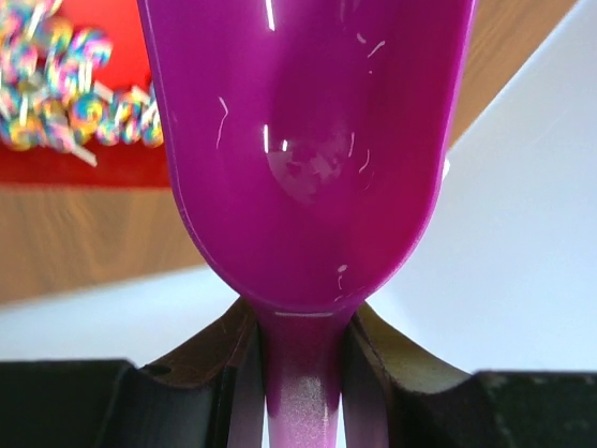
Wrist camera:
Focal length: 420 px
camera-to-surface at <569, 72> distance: 21 inches
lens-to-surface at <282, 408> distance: 4 inches
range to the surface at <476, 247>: 27 inches
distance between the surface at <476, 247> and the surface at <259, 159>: 25 inches
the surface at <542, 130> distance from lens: 23 inches
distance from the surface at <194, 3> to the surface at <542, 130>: 24 inches
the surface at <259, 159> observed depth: 4 inches
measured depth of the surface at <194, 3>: 3 inches
